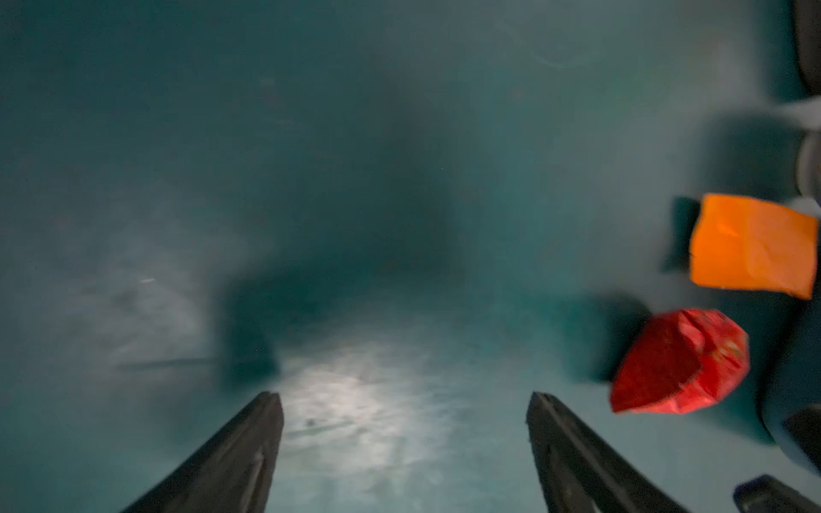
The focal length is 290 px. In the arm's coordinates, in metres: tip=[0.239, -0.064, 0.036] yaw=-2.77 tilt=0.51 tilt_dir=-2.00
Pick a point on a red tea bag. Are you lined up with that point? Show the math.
Red tea bag: pixel (685, 364)
Spot straight below the gripper: (381, 366)
Offset right in the picture: about 0.153 m
Offset up in the picture: about -0.012 m
Picture right, in the arm's axes = (cos(yaw), sin(yaw)) = (cos(-2.77), sin(-2.77)) = (-0.932, -0.363)
Picture up, in the arm's axes = (-sin(yaw), cos(yaw)) = (0.363, -0.932)
Move = offset right * picture right + offset up * picture up = 0.153 * (-0.932, -0.363) + (-0.012) * (0.363, -0.932) = (-0.147, -0.044) m
Target = tip + move = (0.239, -0.064) + (-0.147, -0.044) = (0.092, -0.108) m
Length of the move = sqrt((-0.147)^2 + (-0.044)^2) = 0.153 m
Lined up (within 0.02 m)? 0.153 >= 0.02, so no
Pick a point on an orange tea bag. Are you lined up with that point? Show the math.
Orange tea bag: pixel (739, 234)
Spot straight below the gripper: (381, 366)
Offset right in the picture: about 0.235 m
Offset up in the picture: about 0.048 m
Picture right, in the arm's axes = (cos(yaw), sin(yaw)) = (cos(-2.77), sin(-2.77)) = (-0.932, -0.363)
Picture up, in the arm's axes = (-sin(yaw), cos(yaw)) = (0.363, -0.932)
Move = offset right * picture right + offset up * picture up = 0.235 * (-0.932, -0.363) + 0.048 * (0.363, -0.932) = (-0.202, -0.130) m
Target = tip + move = (0.239, -0.064) + (-0.202, -0.130) = (0.037, -0.194) m
Length of the move = sqrt((-0.202)^2 + (-0.130)^2) = 0.240 m
Lined up (within 0.02 m)? 0.240 >= 0.02, so no
